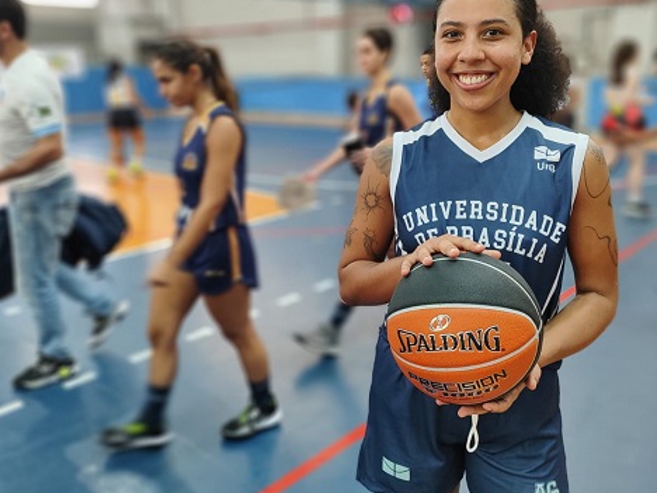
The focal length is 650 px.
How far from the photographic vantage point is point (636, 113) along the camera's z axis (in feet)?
23.4

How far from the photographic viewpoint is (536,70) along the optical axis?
1466 millimetres

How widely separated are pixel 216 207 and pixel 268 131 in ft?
48.2

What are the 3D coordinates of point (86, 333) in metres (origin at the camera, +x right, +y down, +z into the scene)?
(-1.73, 0.62, 4.62)

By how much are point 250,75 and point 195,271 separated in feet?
66.1

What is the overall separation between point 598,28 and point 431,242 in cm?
1597

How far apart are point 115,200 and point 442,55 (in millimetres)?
8175

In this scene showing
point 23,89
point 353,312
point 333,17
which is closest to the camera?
point 23,89

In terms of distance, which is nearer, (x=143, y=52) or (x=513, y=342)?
(x=513, y=342)

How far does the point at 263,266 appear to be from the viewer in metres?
6.02

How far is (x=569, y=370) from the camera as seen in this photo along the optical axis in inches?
148

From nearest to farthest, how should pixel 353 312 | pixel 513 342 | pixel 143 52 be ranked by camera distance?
pixel 513 342 < pixel 353 312 < pixel 143 52

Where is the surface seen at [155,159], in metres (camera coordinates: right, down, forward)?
(-3.36, -1.69, 12.49)

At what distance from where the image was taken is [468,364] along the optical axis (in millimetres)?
1271

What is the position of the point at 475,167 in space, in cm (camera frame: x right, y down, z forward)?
(31, -17, 139)

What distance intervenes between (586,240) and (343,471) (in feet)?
6.38

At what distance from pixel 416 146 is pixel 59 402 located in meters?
3.00

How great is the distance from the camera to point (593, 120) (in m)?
13.5

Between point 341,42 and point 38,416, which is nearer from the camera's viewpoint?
point 38,416

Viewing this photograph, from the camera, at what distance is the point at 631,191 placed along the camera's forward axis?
743 centimetres

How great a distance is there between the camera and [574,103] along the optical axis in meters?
7.00

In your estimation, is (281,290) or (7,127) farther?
(281,290)

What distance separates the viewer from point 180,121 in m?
19.6
